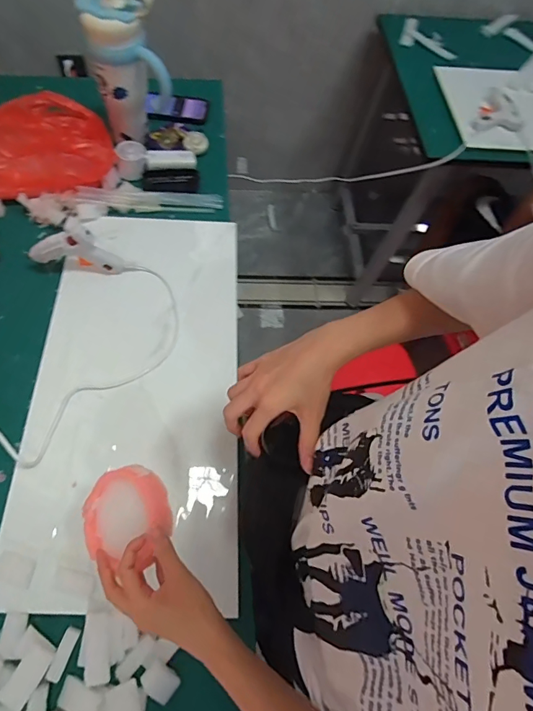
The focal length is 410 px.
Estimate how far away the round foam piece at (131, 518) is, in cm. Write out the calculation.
Edge pixels: (139, 466), (139, 571)
Actual size ≈ 11.2 cm
Size in the image = 571 - 466 = 105 px
Depth = focal length * actual size / size in the image = 410 * 11.2 / 105 = 43.7 cm
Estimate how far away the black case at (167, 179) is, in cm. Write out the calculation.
Edge pixels: (141, 180), (199, 181)
Actual size ≈ 11.6 cm
Size in the image = sqrt((199 - 141)^2 + (181 - 180)^2) = 58 px
Depth = focal length * actual size / size in the image = 410 * 11.6 / 58 = 82.0 cm
